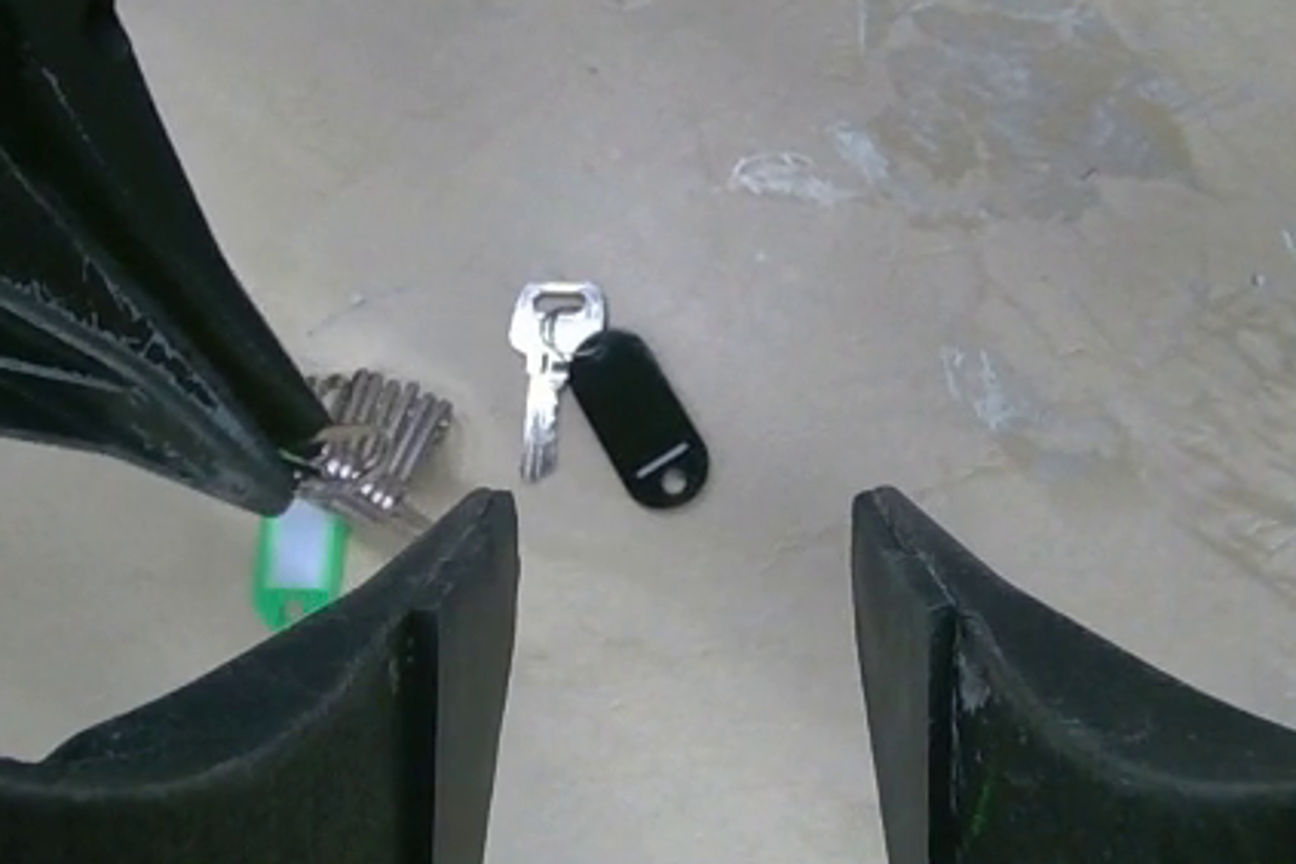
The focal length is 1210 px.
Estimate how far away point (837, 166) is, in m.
0.316
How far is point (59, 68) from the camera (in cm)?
15.1
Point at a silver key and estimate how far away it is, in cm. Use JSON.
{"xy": [559, 314], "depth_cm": 31.3}
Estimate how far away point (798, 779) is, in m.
0.269
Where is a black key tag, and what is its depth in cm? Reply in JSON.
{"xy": [632, 412], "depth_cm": 29.9}
